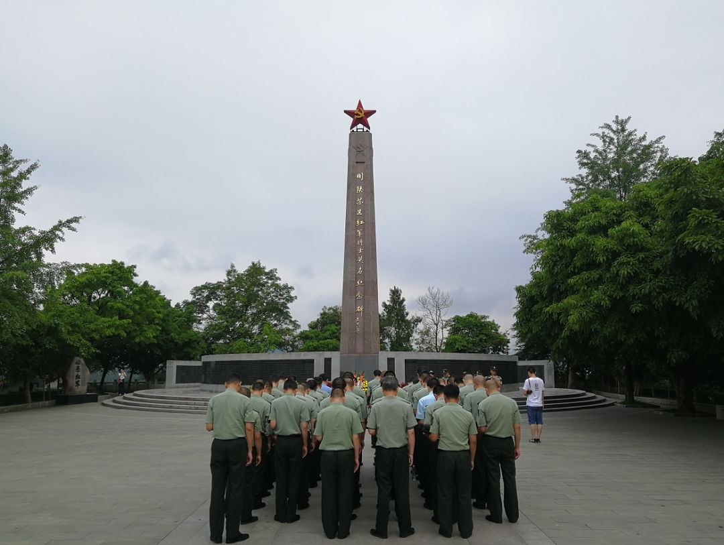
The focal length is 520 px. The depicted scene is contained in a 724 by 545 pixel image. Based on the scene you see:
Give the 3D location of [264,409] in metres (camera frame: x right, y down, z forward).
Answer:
(-1.03, 1.45, 5.52)

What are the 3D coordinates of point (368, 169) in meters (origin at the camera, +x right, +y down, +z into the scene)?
(0.24, -3.89, 19.64)

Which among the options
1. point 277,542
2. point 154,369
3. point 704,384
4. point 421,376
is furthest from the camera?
point 154,369

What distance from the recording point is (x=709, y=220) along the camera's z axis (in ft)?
29.3

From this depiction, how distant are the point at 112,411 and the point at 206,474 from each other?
42.0ft

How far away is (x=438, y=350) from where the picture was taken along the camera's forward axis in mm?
39719

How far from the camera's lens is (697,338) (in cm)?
1109

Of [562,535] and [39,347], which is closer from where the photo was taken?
[562,535]

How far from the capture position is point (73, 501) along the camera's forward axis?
6.23 m

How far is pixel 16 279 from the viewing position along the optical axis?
52.6ft

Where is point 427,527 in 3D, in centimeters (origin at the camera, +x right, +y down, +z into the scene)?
(66, 257, 524)

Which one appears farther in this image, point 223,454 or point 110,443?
point 110,443

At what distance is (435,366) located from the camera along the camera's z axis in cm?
1961

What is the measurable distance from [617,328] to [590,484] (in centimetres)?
547

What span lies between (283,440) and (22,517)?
2982mm

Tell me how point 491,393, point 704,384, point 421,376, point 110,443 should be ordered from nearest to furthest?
1. point 491,393
2. point 421,376
3. point 110,443
4. point 704,384

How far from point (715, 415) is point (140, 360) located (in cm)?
3198

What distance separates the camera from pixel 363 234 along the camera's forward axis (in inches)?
757

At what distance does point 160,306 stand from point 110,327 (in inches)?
300

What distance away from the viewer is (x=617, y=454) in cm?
952

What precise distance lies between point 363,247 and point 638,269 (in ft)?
32.7

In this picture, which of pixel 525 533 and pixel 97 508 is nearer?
pixel 525 533

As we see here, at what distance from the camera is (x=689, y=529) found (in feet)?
16.8
